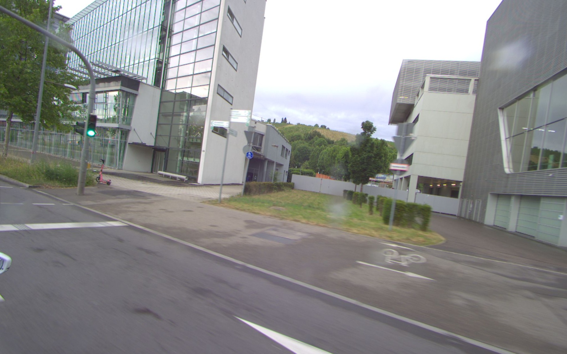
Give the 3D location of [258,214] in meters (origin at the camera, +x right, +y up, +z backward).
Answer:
(-0.97, -1.06, -10.96)

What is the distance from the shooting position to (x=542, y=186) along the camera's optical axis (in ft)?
66.2

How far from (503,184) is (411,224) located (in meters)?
19.7

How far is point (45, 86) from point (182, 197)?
11.6 meters

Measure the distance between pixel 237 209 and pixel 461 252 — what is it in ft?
25.1

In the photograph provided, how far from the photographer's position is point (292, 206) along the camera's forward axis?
15377 mm

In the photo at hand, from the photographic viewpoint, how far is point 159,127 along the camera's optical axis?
31863 mm

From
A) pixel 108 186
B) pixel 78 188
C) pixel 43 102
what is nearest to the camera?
pixel 78 188

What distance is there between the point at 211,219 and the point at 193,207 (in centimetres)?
192

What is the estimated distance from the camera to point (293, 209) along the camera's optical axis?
45.9 feet

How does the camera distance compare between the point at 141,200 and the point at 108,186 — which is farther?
the point at 108,186

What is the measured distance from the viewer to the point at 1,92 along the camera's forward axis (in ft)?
50.8

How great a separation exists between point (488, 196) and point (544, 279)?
26738mm

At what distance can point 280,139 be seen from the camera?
174 feet

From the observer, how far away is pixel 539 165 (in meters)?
21.2

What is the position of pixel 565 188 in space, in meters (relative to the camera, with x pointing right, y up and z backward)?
(17.24, -0.24, -17.92)

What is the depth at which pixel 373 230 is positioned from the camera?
10030 mm

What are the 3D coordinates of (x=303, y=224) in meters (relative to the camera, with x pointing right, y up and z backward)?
(0.63, -1.28, -9.86)

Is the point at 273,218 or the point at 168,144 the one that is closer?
the point at 273,218

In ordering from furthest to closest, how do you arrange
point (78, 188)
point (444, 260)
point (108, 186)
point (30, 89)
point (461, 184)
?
point (461, 184) > point (30, 89) > point (108, 186) > point (78, 188) > point (444, 260)

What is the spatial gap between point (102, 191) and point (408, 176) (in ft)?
130

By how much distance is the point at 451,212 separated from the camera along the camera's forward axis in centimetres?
3705

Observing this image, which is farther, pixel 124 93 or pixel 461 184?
pixel 461 184
